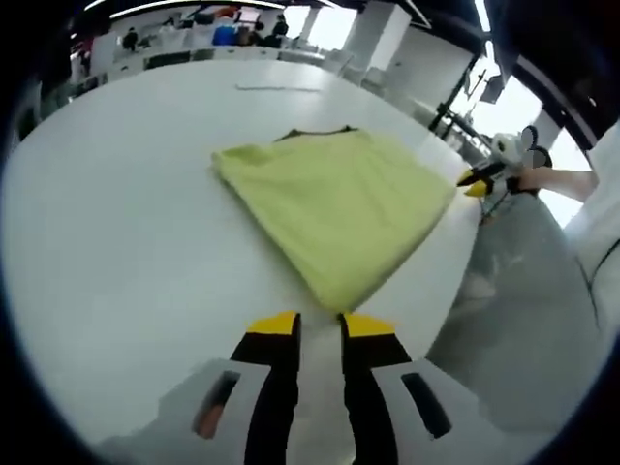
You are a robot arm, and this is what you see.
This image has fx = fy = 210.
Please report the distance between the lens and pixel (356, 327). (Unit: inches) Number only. 3.6
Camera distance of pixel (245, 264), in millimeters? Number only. 145
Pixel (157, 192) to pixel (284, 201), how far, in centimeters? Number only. 13.1
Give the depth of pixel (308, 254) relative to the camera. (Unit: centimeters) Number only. 14.9
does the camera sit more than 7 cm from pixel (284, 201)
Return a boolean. true
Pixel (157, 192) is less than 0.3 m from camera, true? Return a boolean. true
